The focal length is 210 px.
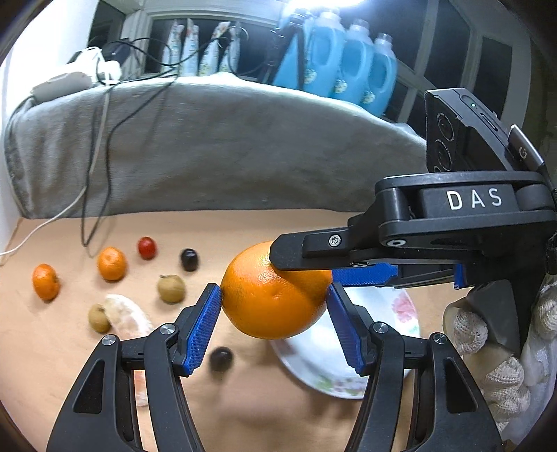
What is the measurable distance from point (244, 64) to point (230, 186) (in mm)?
564

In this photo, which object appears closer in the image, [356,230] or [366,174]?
[356,230]

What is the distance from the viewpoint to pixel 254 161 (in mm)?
285

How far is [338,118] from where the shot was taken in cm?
27.0

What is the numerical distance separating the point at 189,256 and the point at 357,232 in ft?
0.637

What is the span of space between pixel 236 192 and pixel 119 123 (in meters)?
0.199

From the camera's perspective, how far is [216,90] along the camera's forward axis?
20.5 centimetres

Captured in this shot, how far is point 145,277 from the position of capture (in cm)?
20.6

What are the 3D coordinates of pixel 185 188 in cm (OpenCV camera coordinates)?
(-12.7, -6.1, 28.1)

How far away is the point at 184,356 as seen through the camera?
62mm

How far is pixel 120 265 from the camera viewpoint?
187mm

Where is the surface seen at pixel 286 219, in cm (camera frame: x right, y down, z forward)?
(1.8, -2.0, 34.4)

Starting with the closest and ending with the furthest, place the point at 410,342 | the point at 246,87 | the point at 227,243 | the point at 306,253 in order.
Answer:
the point at 410,342 → the point at 306,253 → the point at 246,87 → the point at 227,243

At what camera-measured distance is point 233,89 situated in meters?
0.211

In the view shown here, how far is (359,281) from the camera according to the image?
0.139 m

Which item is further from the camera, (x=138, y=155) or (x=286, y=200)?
(x=286, y=200)

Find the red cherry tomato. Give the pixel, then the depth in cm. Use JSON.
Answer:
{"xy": [147, 248], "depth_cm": 21.7}

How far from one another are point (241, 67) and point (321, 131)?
1.752 feet
